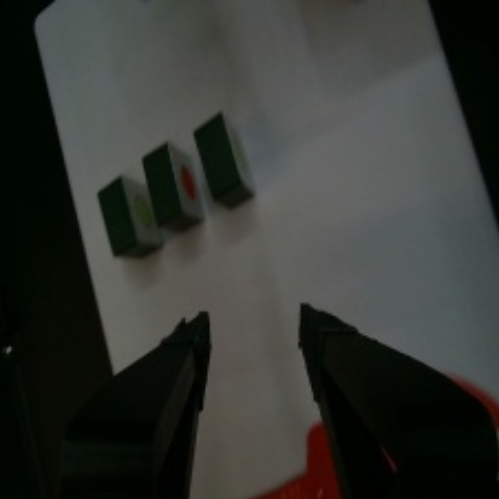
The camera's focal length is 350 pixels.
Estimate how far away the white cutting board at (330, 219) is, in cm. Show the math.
Physical size ≈ 26.9 cm
Opposite edges: (95, 291), (480, 175)
Apparent size = √((480 - 95)² + (291 - 175)²) = 402 px
Distance = focal length · physical size / apparent size = 350 · 26.9 / 402 = 23.4 cm
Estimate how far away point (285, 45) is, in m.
0.23
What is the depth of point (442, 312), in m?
0.21
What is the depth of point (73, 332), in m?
0.27
